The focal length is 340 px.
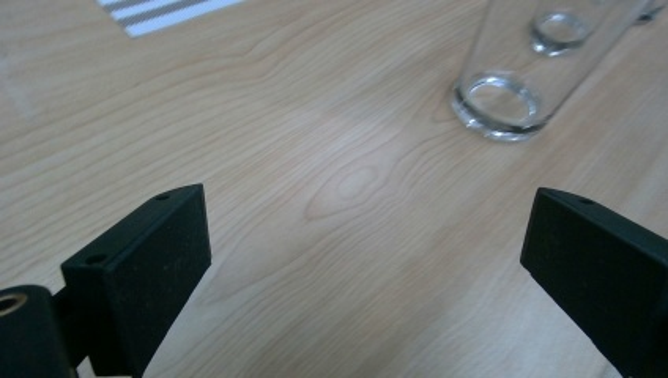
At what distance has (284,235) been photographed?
0.153m

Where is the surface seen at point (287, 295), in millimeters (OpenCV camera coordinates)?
(-19, 43, 138)

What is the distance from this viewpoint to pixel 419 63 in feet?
0.754

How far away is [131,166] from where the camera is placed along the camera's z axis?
167mm

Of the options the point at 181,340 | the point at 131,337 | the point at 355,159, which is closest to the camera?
the point at 131,337

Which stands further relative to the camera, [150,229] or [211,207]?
[211,207]

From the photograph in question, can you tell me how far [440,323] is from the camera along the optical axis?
0.136 metres

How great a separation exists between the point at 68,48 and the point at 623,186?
33.6 cm

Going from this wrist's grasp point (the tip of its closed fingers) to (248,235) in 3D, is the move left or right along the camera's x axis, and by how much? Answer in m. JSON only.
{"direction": "left", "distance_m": 0.048}

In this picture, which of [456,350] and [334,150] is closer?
[456,350]

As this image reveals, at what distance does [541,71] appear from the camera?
0.509ft

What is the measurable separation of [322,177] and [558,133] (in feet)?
0.478

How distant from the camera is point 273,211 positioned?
15.9 cm

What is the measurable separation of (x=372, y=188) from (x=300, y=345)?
7.9 centimetres

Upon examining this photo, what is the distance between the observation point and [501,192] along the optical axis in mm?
175

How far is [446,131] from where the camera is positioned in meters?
0.196

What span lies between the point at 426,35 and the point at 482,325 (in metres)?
0.202

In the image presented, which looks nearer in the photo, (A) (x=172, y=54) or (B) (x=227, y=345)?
(B) (x=227, y=345)

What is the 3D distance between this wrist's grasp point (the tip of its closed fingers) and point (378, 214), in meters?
0.050

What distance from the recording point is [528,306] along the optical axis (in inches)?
5.62

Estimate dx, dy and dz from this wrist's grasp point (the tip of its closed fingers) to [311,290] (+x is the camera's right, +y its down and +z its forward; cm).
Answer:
(-1.9, 3.4, 2.6)

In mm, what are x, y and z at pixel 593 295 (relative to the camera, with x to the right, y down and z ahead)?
(55, 23, 72)

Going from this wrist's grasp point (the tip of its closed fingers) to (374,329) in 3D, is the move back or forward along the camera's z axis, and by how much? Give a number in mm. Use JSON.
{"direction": "forward", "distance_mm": 20}

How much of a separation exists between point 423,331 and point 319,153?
0.098 meters

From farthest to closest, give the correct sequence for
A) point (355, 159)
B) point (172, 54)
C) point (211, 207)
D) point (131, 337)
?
point (172, 54) → point (355, 159) → point (211, 207) → point (131, 337)

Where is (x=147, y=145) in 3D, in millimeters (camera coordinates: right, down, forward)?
(-96, -22, 175)

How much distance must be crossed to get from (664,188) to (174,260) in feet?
0.791
